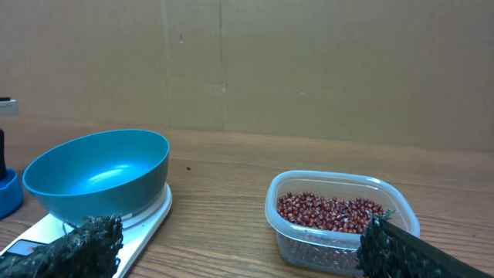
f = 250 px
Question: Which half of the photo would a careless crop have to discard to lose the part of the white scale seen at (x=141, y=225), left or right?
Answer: left

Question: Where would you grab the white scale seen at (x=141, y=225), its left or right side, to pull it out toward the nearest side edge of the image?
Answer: left

